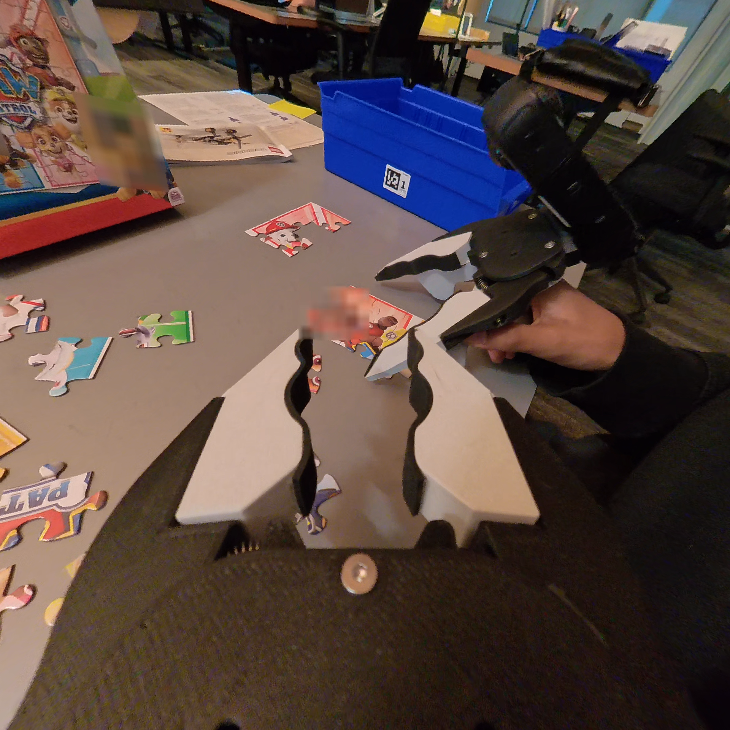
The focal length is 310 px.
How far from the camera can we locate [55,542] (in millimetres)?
153

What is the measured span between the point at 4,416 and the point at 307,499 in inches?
9.17

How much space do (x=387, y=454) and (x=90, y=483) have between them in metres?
0.174

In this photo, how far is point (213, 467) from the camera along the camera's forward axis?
72 millimetres

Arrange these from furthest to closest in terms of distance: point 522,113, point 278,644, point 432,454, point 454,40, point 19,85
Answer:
point 454,40
point 19,85
point 522,113
point 432,454
point 278,644

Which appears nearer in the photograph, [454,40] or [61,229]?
[61,229]

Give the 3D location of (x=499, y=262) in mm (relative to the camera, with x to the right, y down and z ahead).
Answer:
(91, -69, 207)

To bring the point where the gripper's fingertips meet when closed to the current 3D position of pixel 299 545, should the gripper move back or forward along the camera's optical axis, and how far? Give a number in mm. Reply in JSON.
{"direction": "back", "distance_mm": 94}

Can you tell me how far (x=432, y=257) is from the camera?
269 millimetres

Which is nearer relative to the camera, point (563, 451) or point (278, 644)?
point (278, 644)

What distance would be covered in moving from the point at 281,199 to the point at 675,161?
2141 mm

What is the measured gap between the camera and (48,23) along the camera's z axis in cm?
23.0

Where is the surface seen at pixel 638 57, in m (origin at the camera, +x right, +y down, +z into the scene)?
(1.368, -1.540, 1.532)

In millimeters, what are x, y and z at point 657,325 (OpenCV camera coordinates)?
(1588, -214, 1662)

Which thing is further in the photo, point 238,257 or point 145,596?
point 238,257

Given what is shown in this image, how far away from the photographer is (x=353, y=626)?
4.4cm

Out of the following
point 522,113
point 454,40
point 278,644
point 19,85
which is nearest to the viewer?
point 278,644

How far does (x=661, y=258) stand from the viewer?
220.9 cm

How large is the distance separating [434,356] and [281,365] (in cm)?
5.5

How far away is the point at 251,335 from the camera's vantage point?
0.256 meters

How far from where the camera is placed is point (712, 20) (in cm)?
385.9

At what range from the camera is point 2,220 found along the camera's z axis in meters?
0.236

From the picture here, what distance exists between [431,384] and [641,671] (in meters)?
0.069

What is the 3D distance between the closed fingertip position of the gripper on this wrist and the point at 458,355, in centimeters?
10.8

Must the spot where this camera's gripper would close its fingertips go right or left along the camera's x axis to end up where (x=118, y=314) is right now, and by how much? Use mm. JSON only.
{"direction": "left", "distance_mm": 198}

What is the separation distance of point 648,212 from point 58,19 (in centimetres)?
212.4

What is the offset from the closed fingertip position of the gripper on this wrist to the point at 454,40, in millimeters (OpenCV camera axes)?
(838, -3012, 2700)
